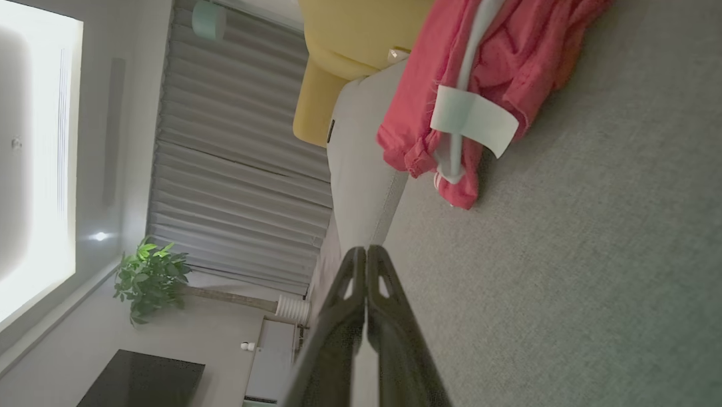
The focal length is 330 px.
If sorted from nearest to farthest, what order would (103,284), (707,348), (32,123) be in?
(707,348)
(32,123)
(103,284)

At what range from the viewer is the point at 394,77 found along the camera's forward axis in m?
0.832

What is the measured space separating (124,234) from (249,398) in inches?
106.04

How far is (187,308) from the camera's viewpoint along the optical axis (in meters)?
3.396

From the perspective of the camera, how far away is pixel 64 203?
259.2 centimetres

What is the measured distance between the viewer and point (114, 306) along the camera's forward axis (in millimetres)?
3110

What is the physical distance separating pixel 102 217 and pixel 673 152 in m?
4.327

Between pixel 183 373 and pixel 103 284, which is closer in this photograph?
pixel 183 373

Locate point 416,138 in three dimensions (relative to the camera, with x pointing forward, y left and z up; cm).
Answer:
(24.6, -4.1, 4.7)

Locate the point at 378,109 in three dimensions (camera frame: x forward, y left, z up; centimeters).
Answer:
(88.6, -4.6, 24.6)

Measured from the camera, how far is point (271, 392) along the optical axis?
239.6 centimetres

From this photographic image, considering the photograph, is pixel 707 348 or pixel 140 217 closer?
pixel 707 348

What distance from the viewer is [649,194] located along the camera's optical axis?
0.424ft

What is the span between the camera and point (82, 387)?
7.525 ft

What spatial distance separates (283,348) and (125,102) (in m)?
2.917

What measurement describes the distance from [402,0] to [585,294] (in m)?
0.567

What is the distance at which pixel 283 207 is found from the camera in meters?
4.023

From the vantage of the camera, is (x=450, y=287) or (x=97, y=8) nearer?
(x=450, y=287)

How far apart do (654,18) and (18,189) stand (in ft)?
10.554

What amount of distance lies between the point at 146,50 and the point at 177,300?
8.255 ft

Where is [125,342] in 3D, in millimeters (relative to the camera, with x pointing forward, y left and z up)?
(2782, 2089, -1224)

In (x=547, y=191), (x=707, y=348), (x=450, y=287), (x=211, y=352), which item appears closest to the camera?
(x=707, y=348)

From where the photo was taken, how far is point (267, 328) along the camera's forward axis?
10.071 feet
